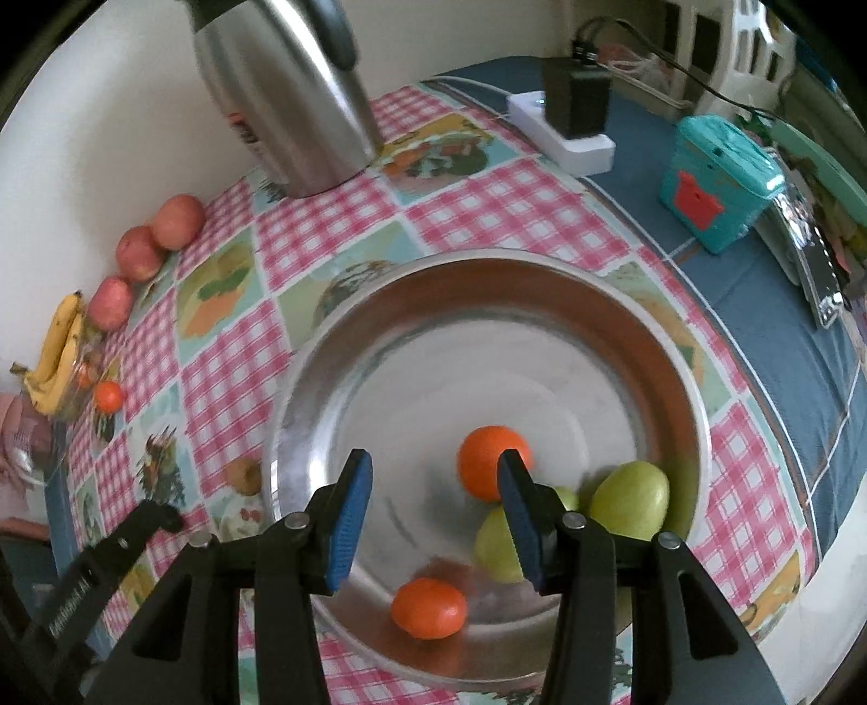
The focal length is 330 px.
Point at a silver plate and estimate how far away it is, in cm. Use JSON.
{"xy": [455, 344], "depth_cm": 19.6}
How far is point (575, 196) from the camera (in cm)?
21.3
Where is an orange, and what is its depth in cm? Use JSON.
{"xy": [480, 451], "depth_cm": 14.6}
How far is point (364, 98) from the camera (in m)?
0.227
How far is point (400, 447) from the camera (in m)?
0.186
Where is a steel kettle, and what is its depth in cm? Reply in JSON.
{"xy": [299, 103], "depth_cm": 18.8}
